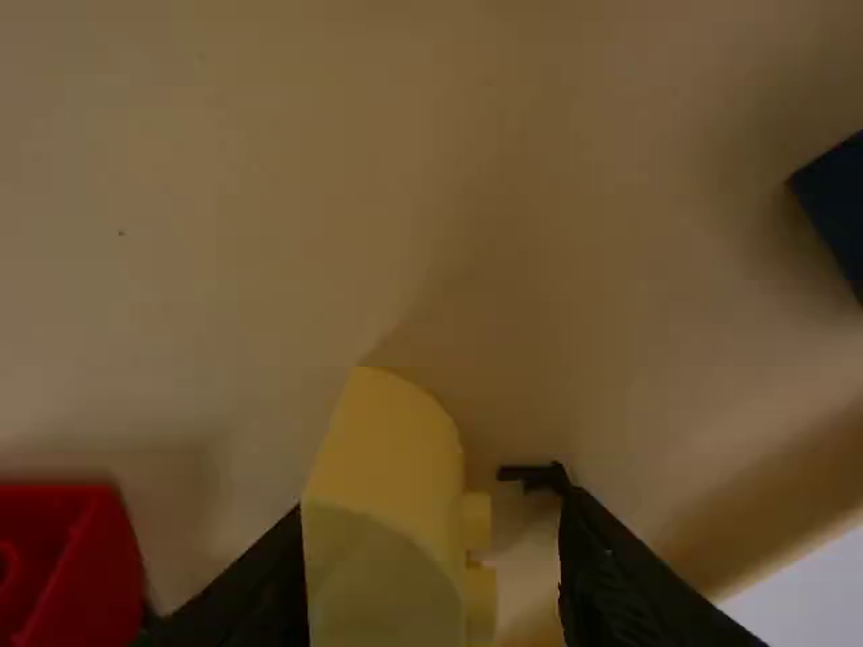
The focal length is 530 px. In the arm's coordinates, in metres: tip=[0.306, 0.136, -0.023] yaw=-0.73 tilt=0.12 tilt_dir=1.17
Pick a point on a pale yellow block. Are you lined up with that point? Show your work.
Pale yellow block: pixel (384, 506)
Going straight down, the gripper lands at: (446, 509)
Gap right in the image ≈ -0.006 m
Gap up in the image ≈ 0.024 m
Image right, in the arm's axes = (cos(yaw), sin(yaw)) = (cos(-0.73), sin(-0.73)) = (0.745, -0.667)
Image up, in the arm's axes = (-sin(yaw), cos(yaw)) = (0.667, 0.745)
Move = gap right · image right + gap up · image up = -0.006 · (0.745, -0.667) + 0.024 · (0.667, 0.745) = (0.012, 0.022) m
Target = tip + move = (0.306, 0.136) + (0.012, 0.022) = (0.318, 0.158) m
Length of the move = √(0.012² + 0.022²) = 0.025 m
Lined up (within 0.02 m)? 0.025 ≥ 0.02, so no
